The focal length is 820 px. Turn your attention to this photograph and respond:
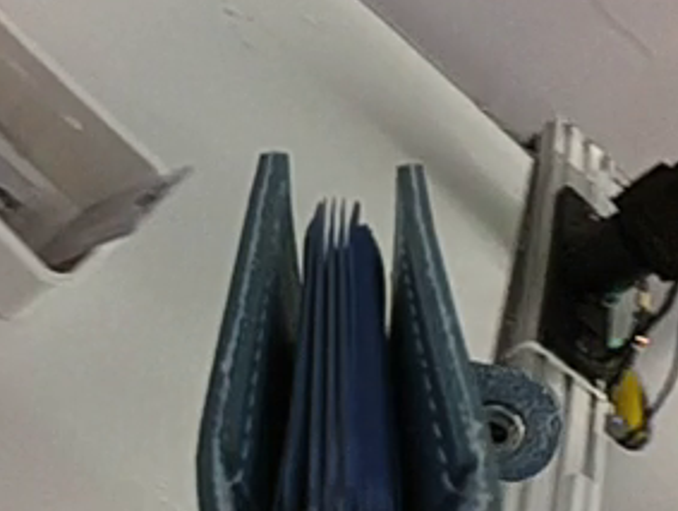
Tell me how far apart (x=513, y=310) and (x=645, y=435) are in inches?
6.23

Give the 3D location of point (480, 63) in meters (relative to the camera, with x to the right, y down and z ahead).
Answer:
(0.139, -0.188, 0.782)

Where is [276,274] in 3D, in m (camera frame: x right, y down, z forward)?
(-0.007, 0.002, 0.090)

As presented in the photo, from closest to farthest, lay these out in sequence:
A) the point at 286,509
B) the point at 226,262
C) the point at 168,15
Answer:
the point at 286,509 < the point at 226,262 < the point at 168,15

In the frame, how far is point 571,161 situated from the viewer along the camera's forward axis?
0.779 metres

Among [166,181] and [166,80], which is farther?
[166,80]

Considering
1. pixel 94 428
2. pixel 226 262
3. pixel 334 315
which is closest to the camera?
pixel 334 315

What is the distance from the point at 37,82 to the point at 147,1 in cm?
18.9

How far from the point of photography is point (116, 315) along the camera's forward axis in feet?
1.337

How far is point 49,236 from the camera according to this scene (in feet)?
1.268

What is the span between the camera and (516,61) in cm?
77.0

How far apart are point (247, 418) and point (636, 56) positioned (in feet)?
2.460

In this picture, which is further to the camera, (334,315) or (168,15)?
(168,15)

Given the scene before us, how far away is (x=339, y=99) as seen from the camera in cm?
62.4

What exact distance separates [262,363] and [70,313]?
338 millimetres

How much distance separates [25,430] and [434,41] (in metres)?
0.572

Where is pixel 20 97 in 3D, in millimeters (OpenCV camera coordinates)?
(-160, -78, 385)

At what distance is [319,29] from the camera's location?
2.166 feet

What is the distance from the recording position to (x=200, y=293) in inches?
17.69

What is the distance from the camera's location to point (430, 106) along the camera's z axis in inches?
27.64

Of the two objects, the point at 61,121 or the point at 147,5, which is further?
the point at 147,5

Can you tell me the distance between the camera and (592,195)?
0.770m

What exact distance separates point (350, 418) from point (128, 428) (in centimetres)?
33.3
